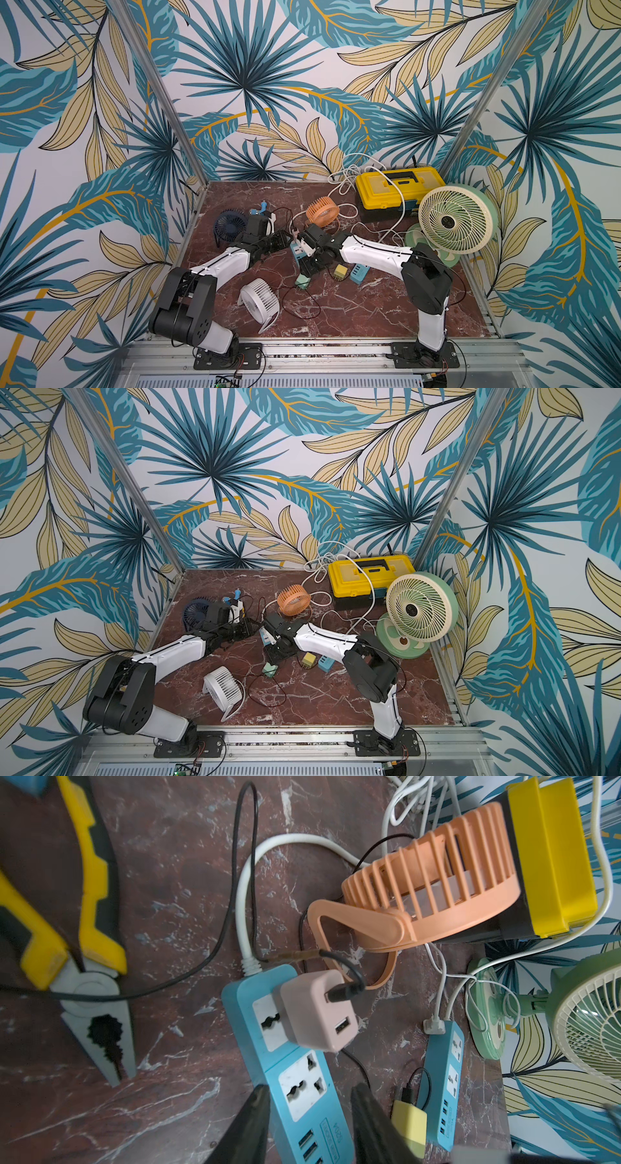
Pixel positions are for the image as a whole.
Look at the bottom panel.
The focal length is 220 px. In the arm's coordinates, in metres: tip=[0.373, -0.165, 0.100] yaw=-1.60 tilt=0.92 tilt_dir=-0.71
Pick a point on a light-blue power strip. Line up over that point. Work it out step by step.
Light-blue power strip: at (245, 990)
Spot straight below the gripper: (243, 1065)
Offset right in the image ≈ -0.008 m
Offset up in the image ≈ 0.046 m
Image right, in the arm's axes = (cos(yaw), sin(yaw)) = (cos(-1.60), sin(-1.60)) = (-0.029, -1.000)
Image up, in the arm's axes = (-sin(yaw), cos(yaw)) = (1.000, -0.029)
Move = offset right · image right + offset up · image up = -0.008 · (-0.029, -1.000) + 0.046 · (1.000, -0.029) = (0.046, 0.007) m
New position = tip + move = (0.373, -0.165) + (0.046, 0.007) = (0.419, -0.158) m
Distance to move = √(0.046² + 0.007²) = 0.047 m
Lined up to begin with (within 0.02 m)? 0.047 ≥ 0.02, so no
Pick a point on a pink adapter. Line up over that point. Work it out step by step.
Pink adapter: at (317, 1010)
Spot straight below the gripper: (243, 1065)
Offset right in the image ≈ 0.012 m
Offset up in the image ≈ 0.033 m
Image right, in the arm's axes = (cos(yaw), sin(yaw)) = (cos(-1.60), sin(-1.60)) = (-0.029, -1.000)
Image up, in the arm's axes = (-sin(yaw), cos(yaw)) = (1.000, -0.029)
Move = offset right · image right + offset up · image up = 0.012 · (-0.029, -1.000) + 0.033 · (1.000, -0.029) = (0.033, -0.013) m
New position = tip + move = (0.373, -0.165) + (0.033, -0.013) = (0.406, -0.178) m
Distance to move = √(0.033² + (-0.013)²) = 0.035 m
Lined up to begin with (within 0.02 m)? 0.035 ≥ 0.02, so no
